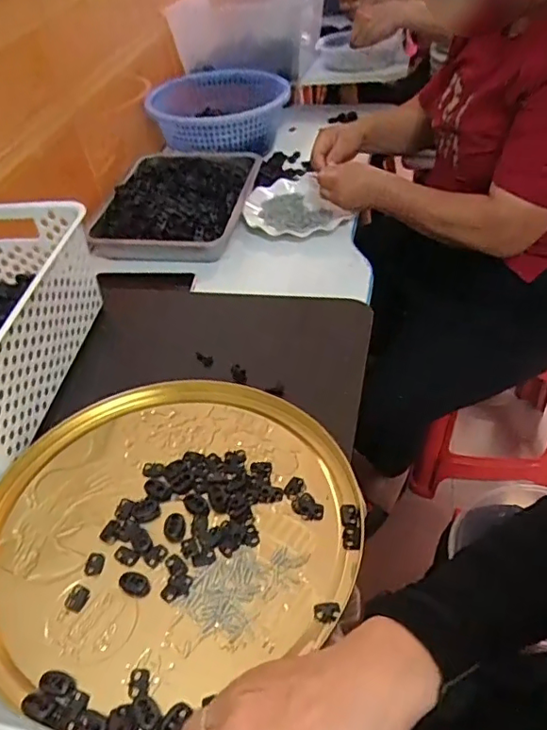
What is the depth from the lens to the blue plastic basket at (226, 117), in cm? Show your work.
Edge pixels: (144, 106), (283, 112)
Actual size across the line of sight ≈ 27.8 cm
Size in the image = sqrt((283 - 144)^2 + (112 - 106)^2) = 139 px
Focal length ≈ 560 px
Depth = focal length * actual size / size in the image = 560 * 27.8 / 139 = 112.0 cm
